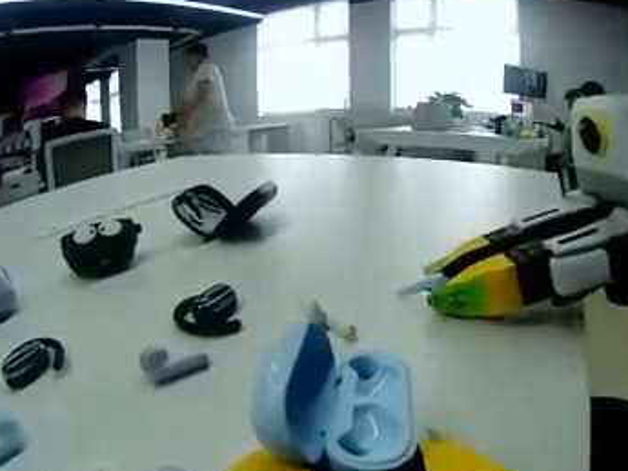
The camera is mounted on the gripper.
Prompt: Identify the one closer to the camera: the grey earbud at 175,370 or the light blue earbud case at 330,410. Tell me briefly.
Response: the light blue earbud case

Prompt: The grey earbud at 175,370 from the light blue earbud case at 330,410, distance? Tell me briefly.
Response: 0.100 metres or so.

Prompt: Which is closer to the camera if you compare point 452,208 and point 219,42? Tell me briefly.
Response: Point 452,208.

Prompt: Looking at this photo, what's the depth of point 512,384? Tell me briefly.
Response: The depth is 0.140 metres.

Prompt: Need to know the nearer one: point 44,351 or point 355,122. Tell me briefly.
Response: Point 44,351, I think.

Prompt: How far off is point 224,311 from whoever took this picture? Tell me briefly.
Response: I'd estimate 0.213 metres.

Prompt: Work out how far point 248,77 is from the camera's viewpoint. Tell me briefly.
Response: I'd say 5.578 metres.

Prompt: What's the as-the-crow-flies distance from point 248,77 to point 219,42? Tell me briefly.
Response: Looks like 0.967 metres.

